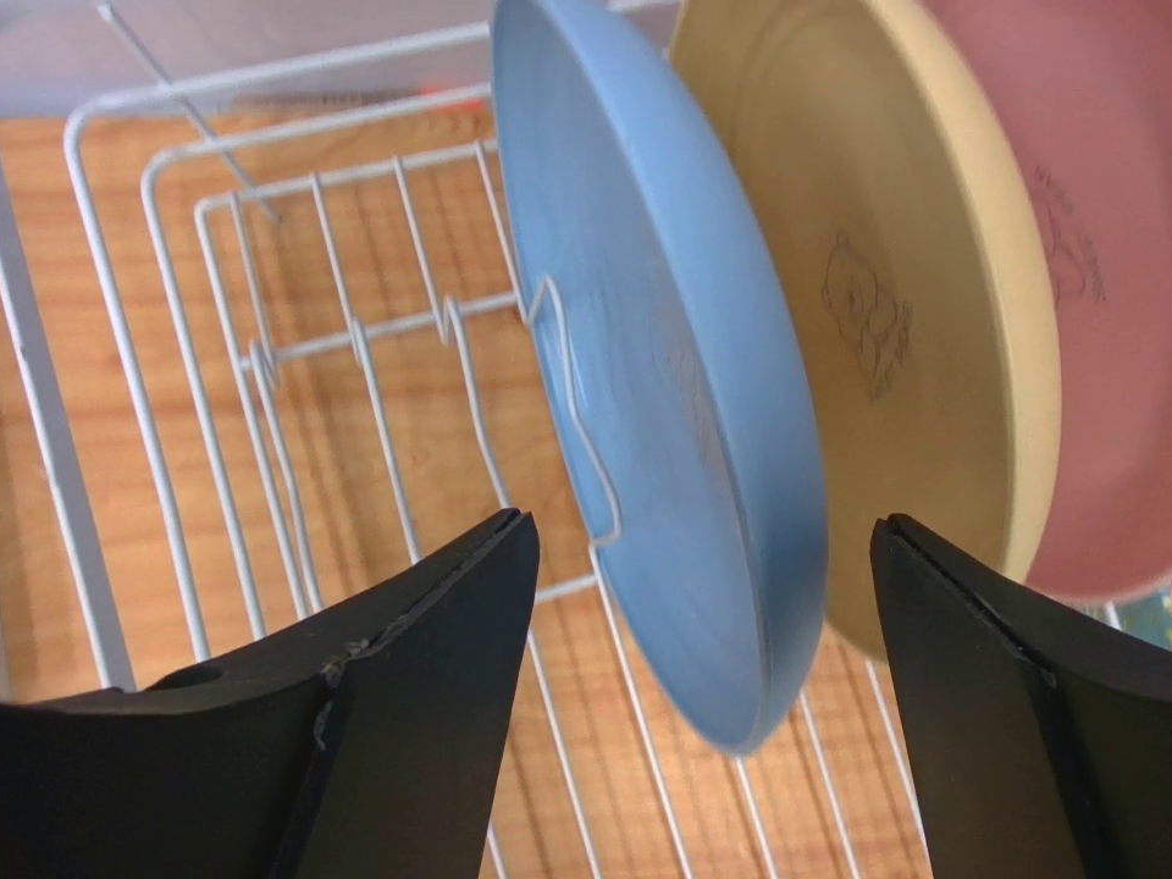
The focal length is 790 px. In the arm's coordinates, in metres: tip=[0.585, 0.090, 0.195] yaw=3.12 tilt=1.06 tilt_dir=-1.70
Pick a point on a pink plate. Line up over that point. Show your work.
Pink plate: pixel (1140, 275)
Where the gripper would land: (628, 550)
Offset right in the picture ≈ 0.112 m
Offset up in the picture ≈ 0.062 m
Picture right, in the arm's axes = (cos(yaw), sin(yaw)) = (cos(3.12), sin(3.12)) = (-1.000, 0.022)
Picture up, in the arm's axes = (-sin(yaw), cos(yaw)) = (-0.022, -1.000)
Move = offset right × picture right + offset up × picture up = 0.112 × (-1.000, 0.022) + 0.062 × (-0.022, -1.000) = (-0.113, -0.060) m
Target = tip + move = (0.585, 0.090) + (-0.113, -0.060) = (0.472, 0.030) m
Length of the move = √((-0.113)² + (-0.060)²) = 0.128 m
Lined up already (within 0.02 m)? 0.128 ≥ 0.02, so no
